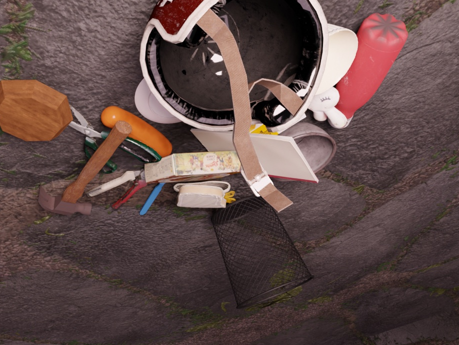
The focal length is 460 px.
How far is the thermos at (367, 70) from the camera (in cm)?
80.9
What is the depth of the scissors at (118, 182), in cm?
94.5
